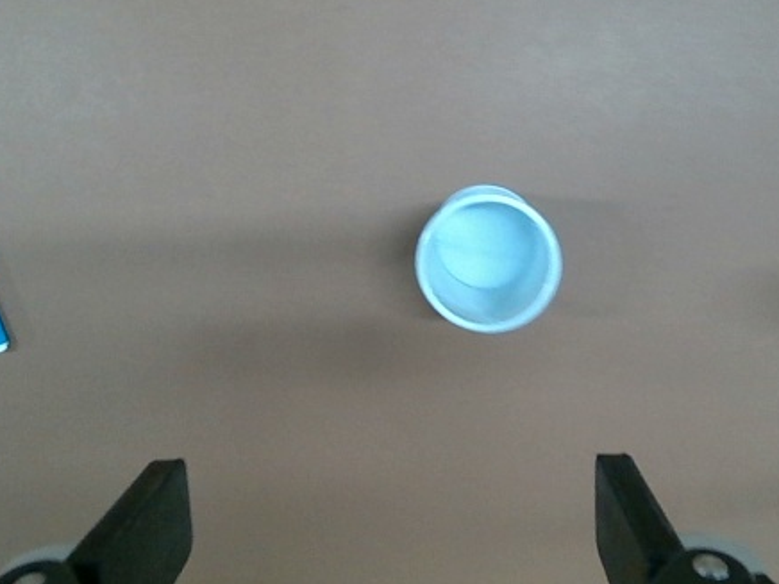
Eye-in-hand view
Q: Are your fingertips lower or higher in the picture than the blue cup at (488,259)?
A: Lower
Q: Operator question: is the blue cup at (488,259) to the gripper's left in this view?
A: No
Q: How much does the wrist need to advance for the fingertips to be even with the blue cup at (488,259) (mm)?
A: About 356 mm
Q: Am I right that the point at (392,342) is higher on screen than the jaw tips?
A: Yes
